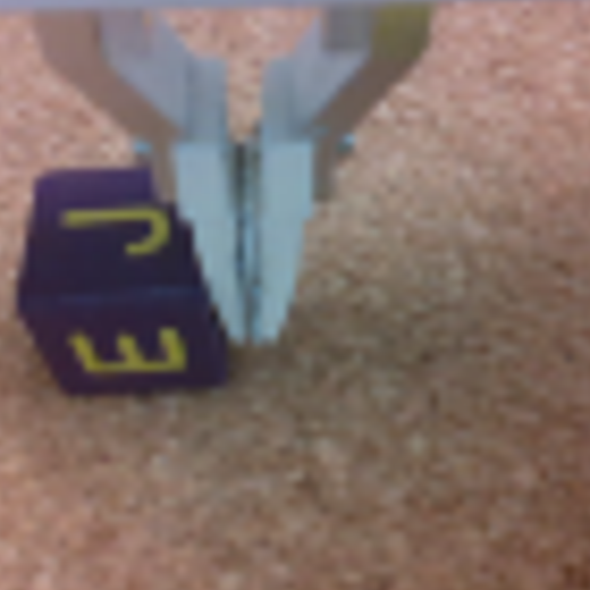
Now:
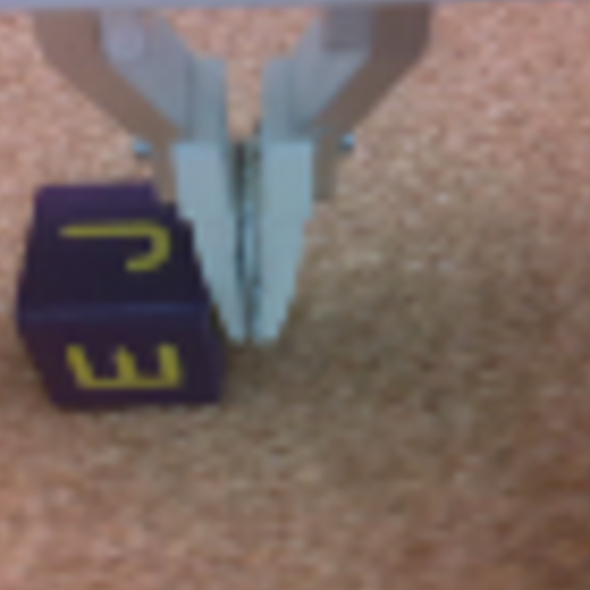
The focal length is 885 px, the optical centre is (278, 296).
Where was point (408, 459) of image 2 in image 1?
[110, 443]
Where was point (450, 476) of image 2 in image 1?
[148, 458]
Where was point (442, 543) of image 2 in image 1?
[127, 524]
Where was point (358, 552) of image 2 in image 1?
[44, 536]
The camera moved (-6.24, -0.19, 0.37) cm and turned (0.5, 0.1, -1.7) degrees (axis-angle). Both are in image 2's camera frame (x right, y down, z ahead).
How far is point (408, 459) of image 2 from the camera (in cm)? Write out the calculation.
In image 1: (110, 443)
Lens distortion: small
Without the rotation = (110, 443) rotated by (-0.5, -0.1, 1.7) degrees = (104, 446)
Shift in x = 104 - 408 = -304 px
Pixels from centre = 104 - 278 = -174 px
Depth = (focal length * move right - pixels from centre * move ahead) / shift = (885 * (-6.24) - (-174) * 0.37) / (-304) = (-5522.4 - (-64.38)) / (-304) = -5458.02 / (-304) = 18.0 cm
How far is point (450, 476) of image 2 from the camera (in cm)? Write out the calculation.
In image 1: (148, 458)
Lens distortion: small
Without the rotation = (148, 458) rotated by (-0.5, -0.1, 1.7) degrees = (141, 462)
Shift in x = 141 - 450 = -309 px
Pixels from centre = 141 - 278 = -137 px
Depth = (focal length * move right - pixels from centre * move ahead) / shift = (885 * (-6.24) - (-137) * 0.37) / (-309) = (-5522.4 - (-50.69)) / (-309) = -5471.71 / (-309) = 17.7 cm
